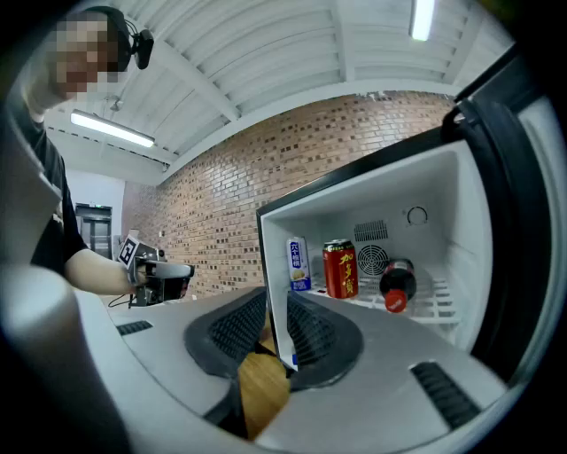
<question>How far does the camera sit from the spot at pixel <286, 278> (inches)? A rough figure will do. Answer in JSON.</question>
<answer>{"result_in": 14}</answer>
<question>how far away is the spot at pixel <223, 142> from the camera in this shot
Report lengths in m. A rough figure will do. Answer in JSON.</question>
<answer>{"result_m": 1.55}</answer>
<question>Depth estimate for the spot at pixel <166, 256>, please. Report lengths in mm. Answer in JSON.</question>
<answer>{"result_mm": 1953}</answer>
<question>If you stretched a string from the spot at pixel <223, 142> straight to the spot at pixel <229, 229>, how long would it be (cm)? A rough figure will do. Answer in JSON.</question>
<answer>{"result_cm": 119}</answer>
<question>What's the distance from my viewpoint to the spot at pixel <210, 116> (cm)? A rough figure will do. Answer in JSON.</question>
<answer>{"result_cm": 153}</answer>
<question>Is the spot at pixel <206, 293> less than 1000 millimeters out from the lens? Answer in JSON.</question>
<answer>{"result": false}</answer>
